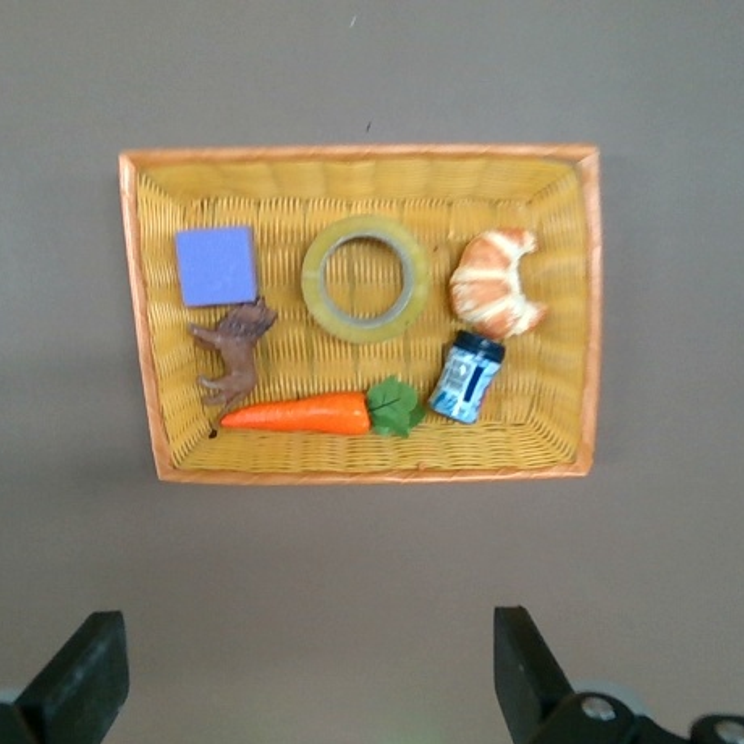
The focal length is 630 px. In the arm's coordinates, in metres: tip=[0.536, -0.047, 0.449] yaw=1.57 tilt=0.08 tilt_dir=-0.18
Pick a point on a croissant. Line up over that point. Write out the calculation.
Croissant: at (487, 298)
Going straight down, the gripper lands at: (343, 361)
Offset right in the image ≈ 0.127 m
Offset up in the image ≈ 0.062 m
Image right, in the arm's axes = (cos(yaw), sin(yaw)) = (cos(1.57), sin(1.57)) = (0.001, 1.000)
Image up, in the arm's axes = (-sin(yaw), cos(yaw)) = (-1.000, 0.001)
Move = offset right × image right + offset up × image up = 0.127 × (0.001, 1.000) + 0.062 × (-1.000, 0.001) = (-0.062, 0.127) m
Target = tip + move = (0.536, -0.047) + (-0.062, 0.127) = (0.474, 0.080) m
Length of the move = √((-0.062)² + 0.127²) = 0.141 m
Lined up to begin with (within 0.02 m)? 0.141 ≥ 0.02, so no
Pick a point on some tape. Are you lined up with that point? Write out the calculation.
Tape: at (358, 227)
Going straight down, the gripper lands at: (343, 361)
Offset right in the image ≈ 0.015 m
Offset up in the image ≈ 0.124 m
Image right, in the arm's axes = (cos(yaw), sin(yaw)) = (cos(1.57), sin(1.57)) = (0.001, 1.000)
Image up, in the arm's axes = (-sin(yaw), cos(yaw)) = (-1.000, 0.001)
Move = offset right × image right + offset up × image up = 0.015 × (0.001, 1.000) + 0.124 × (-1.000, 0.001) = (-0.124, 0.015) m
Target = tip + move = (0.536, -0.047) + (-0.124, 0.015) = (0.412, -0.032) m
Length of the move = √((-0.124)² + 0.015²) = 0.125 m
Lined up (within 0.02 m)? 0.125 ≥ 0.02, so no
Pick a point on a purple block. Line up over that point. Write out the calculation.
Purple block: at (214, 257)
Going straight down, the gripper lands at: (343, 361)
Offset right in the image ≈ -0.103 m
Offset up in the image ≈ 0.099 m
Image right, in the arm's axes = (cos(yaw), sin(yaw)) = (cos(1.57), sin(1.57)) = (0.001, 1.000)
Image up, in the arm's axes = (-sin(yaw), cos(yaw)) = (-1.000, 0.001)
Move = offset right × image right + offset up × image up = -0.103 × (0.001, 1.000) + 0.099 × (-1.000, 0.001) = (-0.099, -0.103) m
Target = tip + move = (0.536, -0.047) + (-0.099, -0.103) = (0.437, -0.150) m
Length of the move = √((-0.099)² + (-0.103)²) = 0.143 m
Lined up to begin with (within 0.02 m)? 0.143 ≥ 0.02, so no
